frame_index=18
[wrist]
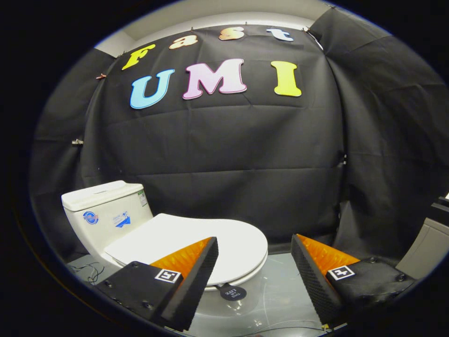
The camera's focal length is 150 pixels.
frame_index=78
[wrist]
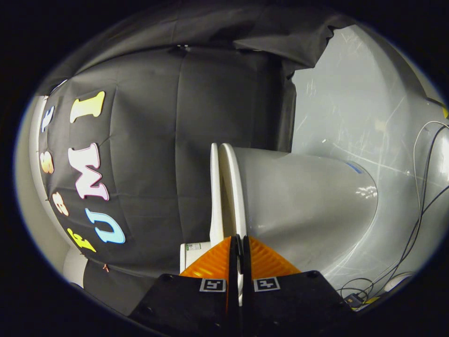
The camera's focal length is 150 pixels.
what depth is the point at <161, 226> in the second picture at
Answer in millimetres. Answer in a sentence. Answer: The estimated depth of the point at <161, 226> in the second picture from the camera is 769 millimeters.
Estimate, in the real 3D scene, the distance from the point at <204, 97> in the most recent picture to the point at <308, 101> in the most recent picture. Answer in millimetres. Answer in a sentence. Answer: The segment joining the point at <204, 97> in the most recent picture and the point at <308, 101> in the most recent picture has a length of 446 millimeters.
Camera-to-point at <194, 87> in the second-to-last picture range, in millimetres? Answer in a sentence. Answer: The estimated depth of the point at <194, 87> in the second-to-last picture from the camera is 762 millimeters.
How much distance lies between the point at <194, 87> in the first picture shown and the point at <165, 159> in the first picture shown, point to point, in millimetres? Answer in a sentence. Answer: Taking depth into account, the point at <194, 87> in the first picture shown and the point at <165, 159> in the first picture shown are 487 millimeters apart.
